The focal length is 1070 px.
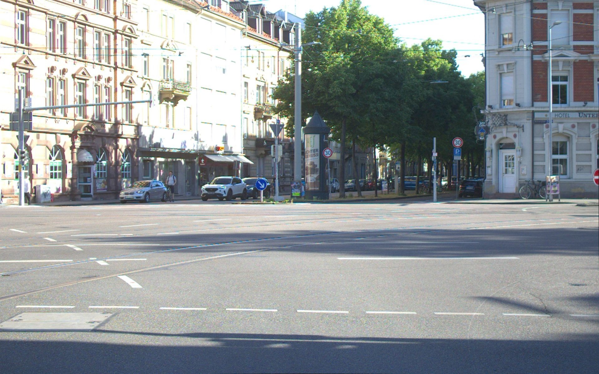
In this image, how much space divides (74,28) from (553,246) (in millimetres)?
52062

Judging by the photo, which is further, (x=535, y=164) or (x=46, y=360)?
(x=535, y=164)

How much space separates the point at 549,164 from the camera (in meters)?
57.5

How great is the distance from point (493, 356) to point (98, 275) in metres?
6.93

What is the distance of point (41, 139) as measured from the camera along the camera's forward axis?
62.6 metres

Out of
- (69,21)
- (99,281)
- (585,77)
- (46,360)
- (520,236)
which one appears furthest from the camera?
(69,21)

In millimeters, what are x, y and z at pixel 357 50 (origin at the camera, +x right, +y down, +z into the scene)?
(3802, -8356, 67814)

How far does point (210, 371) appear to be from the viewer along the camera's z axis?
785cm

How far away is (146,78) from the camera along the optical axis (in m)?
76.4

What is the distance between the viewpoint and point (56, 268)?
15194 mm

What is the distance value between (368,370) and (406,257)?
31.6 feet

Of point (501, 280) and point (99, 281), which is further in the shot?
point (501, 280)

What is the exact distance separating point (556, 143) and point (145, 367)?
51798mm

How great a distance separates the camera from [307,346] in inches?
353

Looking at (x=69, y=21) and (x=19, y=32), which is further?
(x=69, y=21)

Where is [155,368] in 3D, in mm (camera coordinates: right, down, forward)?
(-1049, 1355, 7876)

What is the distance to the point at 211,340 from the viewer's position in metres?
9.03

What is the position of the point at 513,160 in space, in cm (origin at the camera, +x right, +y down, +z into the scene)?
(1199, -123, 5920)

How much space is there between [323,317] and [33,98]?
5014cm

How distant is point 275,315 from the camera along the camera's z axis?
10.6 m

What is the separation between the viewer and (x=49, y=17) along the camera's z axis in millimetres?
63538

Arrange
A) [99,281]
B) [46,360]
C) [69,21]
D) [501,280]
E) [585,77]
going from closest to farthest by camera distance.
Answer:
[46,360]
[99,281]
[501,280]
[585,77]
[69,21]

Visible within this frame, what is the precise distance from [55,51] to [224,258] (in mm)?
49896
